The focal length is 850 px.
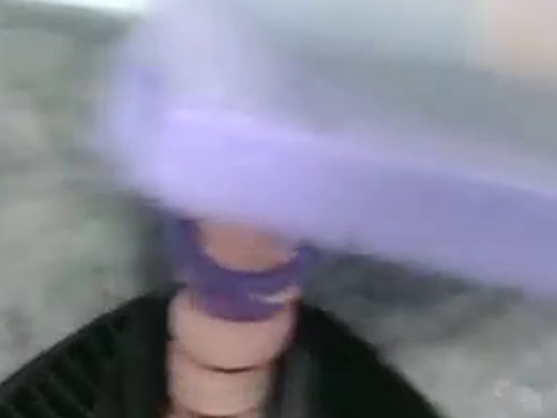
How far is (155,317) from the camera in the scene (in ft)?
0.386

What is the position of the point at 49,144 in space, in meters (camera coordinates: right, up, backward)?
(-0.031, 0.009, -0.112)

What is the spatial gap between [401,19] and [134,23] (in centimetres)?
3.4

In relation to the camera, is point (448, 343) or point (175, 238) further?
point (448, 343)

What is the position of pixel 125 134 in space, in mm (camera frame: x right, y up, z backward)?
(-20, 10, -109)

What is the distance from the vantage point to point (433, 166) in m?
0.113

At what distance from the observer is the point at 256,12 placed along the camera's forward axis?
10.7 cm

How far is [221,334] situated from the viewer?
0.106m

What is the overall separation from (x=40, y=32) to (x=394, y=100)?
0.153 feet

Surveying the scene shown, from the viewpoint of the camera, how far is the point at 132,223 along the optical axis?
0.383 ft

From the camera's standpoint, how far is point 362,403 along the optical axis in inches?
4.18

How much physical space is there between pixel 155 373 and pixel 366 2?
0.057 metres

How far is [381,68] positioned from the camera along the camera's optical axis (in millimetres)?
110

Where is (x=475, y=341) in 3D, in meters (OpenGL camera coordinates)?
(0.028, -0.019, -0.124)

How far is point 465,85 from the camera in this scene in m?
0.111

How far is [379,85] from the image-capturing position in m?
0.110

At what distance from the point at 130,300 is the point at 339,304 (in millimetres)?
30
